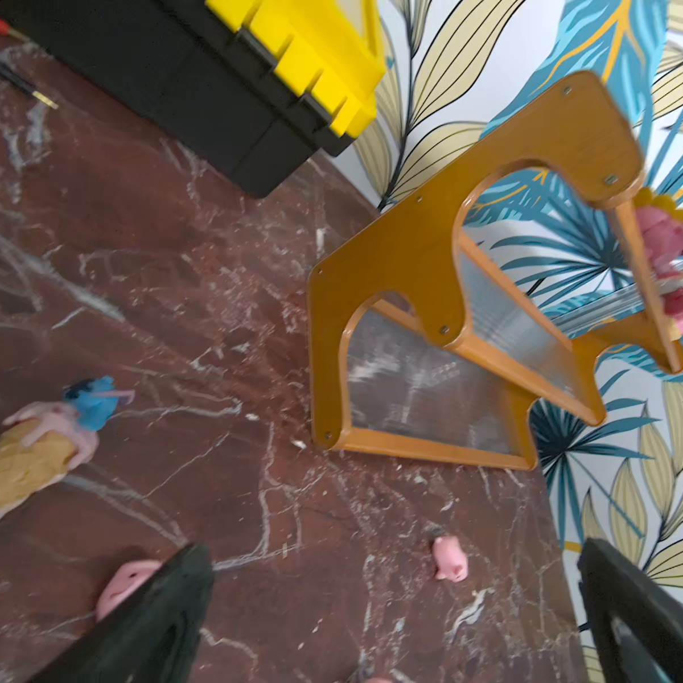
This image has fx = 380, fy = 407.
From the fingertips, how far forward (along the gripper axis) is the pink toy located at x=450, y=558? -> about 211 mm
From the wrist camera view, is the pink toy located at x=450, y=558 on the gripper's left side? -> nope
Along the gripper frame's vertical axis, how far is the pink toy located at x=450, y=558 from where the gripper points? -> down: 301 mm
